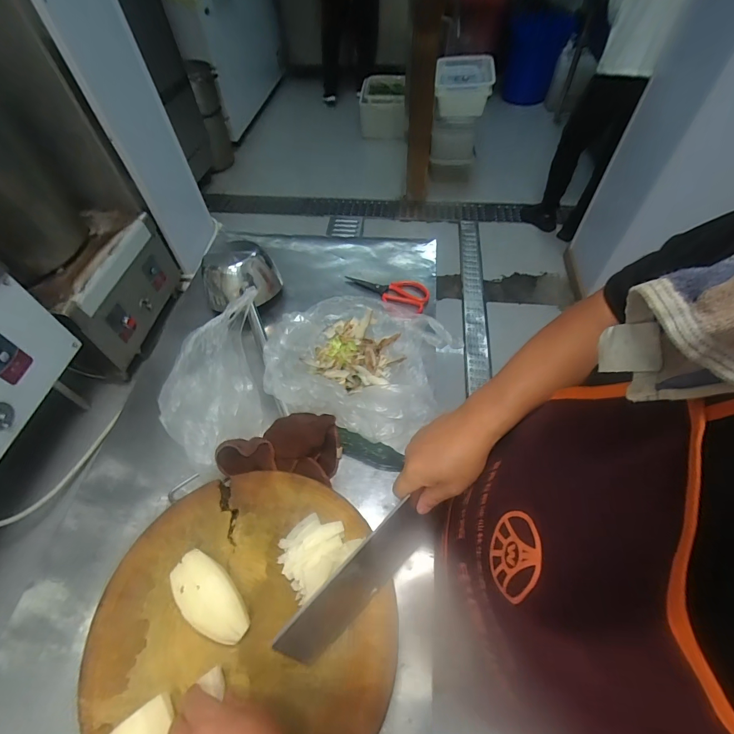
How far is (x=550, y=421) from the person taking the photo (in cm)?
33.1

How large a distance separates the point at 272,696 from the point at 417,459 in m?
0.305

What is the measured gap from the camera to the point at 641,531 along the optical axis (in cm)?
22.1

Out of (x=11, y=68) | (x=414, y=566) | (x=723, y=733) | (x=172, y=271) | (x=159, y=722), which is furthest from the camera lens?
(x=172, y=271)

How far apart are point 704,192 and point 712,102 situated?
292mm

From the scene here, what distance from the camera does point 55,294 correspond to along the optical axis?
1332mm

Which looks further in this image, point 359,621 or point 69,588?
point 69,588

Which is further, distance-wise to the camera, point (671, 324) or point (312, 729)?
point (312, 729)

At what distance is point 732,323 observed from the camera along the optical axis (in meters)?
0.181

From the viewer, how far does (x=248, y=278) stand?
32.37 inches

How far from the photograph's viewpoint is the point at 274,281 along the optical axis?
35.09 inches

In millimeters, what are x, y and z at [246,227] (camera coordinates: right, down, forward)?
(-856, -991, 2683)

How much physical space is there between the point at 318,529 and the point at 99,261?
1606 millimetres

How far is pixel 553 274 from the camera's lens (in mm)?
2166

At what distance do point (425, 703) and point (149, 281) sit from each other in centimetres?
191.1

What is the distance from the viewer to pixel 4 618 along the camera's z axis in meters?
1.323

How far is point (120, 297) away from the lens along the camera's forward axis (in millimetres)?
1600

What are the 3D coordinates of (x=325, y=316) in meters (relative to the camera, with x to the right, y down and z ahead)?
(-0.090, -0.108, 0.810)

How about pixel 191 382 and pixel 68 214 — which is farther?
pixel 68 214

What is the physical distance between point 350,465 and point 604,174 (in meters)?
1.987

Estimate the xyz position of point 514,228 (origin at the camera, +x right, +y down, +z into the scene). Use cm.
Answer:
(92.9, -87.5, 237.8)

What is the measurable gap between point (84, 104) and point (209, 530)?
1937mm

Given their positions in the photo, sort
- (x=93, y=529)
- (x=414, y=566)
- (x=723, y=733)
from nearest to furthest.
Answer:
(x=723, y=733) < (x=414, y=566) < (x=93, y=529)
